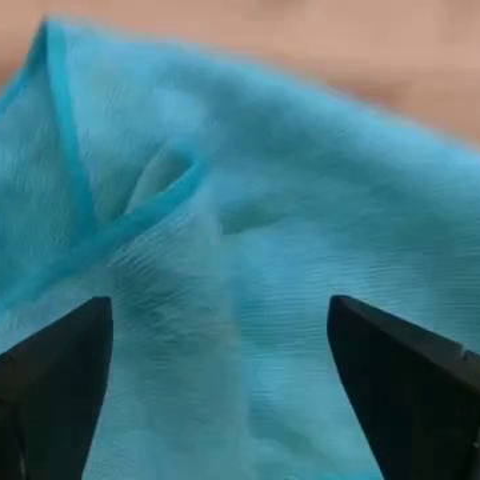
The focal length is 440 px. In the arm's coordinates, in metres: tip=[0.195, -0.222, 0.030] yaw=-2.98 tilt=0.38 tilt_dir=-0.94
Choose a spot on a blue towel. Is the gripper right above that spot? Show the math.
Blue towel: at (170, 180)
Going straight down, the gripper lands at: (236, 293)
Gap right in the image ≈ -0.022 m
Gap up in the image ≈ 0.038 m
Image right, in the arm's axes = (cos(yaw), sin(yaw)) = (cos(-2.98), sin(-2.98)) = (-0.987, -0.161)
Image up, in the arm's axes = (-sin(yaw), cos(yaw)) = (0.161, -0.987)
Move = gap right × image right + gap up × image up = -0.022 × (-0.987, -0.161) + 0.038 × (0.161, -0.987) = (0.028, -0.034) m
Goal = tip + move = (0.195, -0.222) + (0.028, -0.034) = (0.223, -0.256) m
Length of the move = √(0.028² + (-0.034)²) = 0.044 m
Lined up (within 0.02 m)? 0.044 ≥ 0.02, so no
